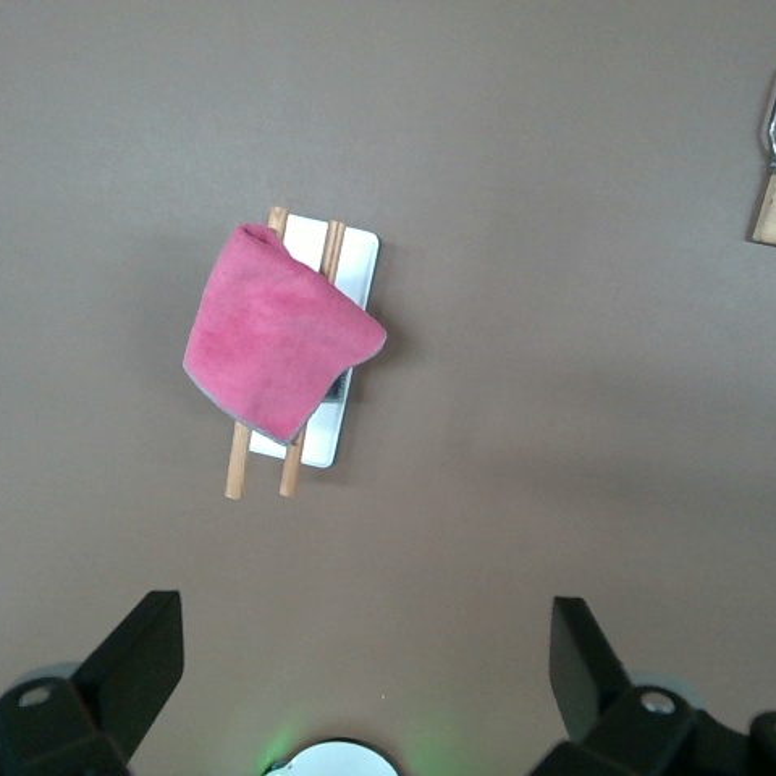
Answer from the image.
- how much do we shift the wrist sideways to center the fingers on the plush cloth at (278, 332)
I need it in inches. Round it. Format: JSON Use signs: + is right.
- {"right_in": -4}
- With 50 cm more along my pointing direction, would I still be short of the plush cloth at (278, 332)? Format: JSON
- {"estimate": false}
